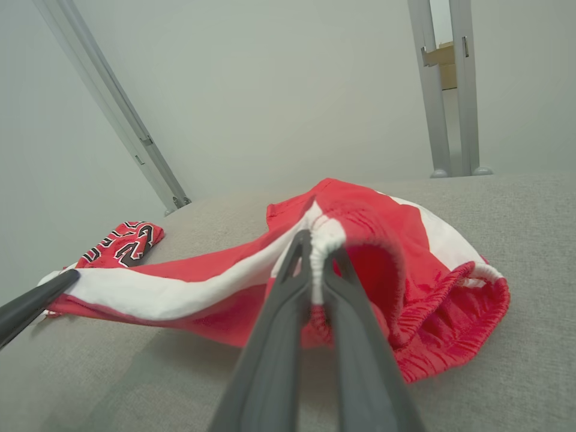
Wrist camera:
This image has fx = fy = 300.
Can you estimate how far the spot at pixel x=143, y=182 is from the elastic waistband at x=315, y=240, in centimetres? It comes to 111.7 centimetres.
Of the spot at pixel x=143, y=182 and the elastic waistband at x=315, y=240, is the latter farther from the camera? Nope
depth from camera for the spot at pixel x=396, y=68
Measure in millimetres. Close to 590 millimetres.
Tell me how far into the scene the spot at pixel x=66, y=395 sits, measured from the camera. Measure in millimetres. Roughly 315 millimetres.
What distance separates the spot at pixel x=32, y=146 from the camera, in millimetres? 845 millimetres or so.
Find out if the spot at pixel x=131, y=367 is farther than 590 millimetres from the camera Nope
